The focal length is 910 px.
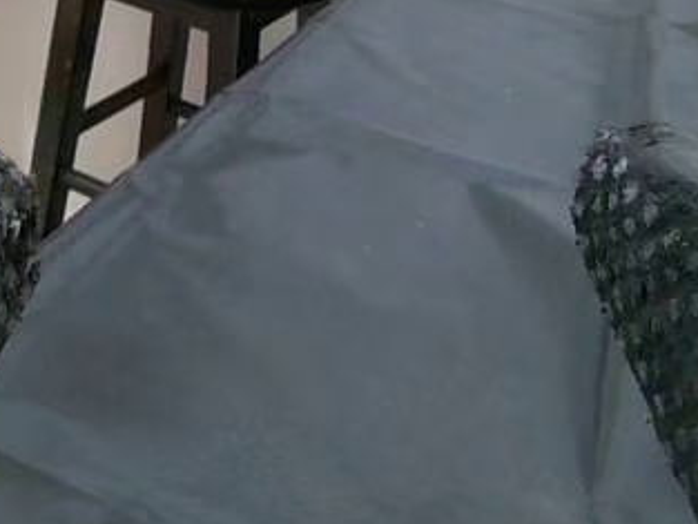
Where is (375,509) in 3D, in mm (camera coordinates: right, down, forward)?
(6, 61, 237)

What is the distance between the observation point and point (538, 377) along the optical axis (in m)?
0.290

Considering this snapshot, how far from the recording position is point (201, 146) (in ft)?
1.200

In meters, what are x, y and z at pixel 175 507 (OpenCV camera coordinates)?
(-0.043, 0.059, 0.224)

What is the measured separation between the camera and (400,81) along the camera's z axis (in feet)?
1.491

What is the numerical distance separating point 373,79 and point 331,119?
2.19 inches

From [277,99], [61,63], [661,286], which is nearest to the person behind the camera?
[661,286]

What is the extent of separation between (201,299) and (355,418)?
0.063 metres

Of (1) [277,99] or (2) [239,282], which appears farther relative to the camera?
(1) [277,99]

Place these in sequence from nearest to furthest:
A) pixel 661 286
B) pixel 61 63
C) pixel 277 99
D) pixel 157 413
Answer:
pixel 661 286
pixel 157 413
pixel 277 99
pixel 61 63

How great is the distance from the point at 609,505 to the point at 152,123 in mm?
769

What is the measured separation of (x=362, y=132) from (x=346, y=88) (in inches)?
1.73

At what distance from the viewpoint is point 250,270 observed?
30.6cm

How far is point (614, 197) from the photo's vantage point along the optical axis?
0.317 ft

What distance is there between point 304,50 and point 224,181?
14.5cm

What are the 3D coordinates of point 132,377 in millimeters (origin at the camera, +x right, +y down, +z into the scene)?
(-61, 33, 255)

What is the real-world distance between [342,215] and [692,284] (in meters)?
0.263

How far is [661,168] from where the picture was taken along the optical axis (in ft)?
0.294

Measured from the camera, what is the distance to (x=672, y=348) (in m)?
0.087

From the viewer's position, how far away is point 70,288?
28.0 cm

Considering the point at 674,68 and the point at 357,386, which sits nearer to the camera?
the point at 357,386

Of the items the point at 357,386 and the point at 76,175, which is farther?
the point at 76,175

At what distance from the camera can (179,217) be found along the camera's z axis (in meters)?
0.323
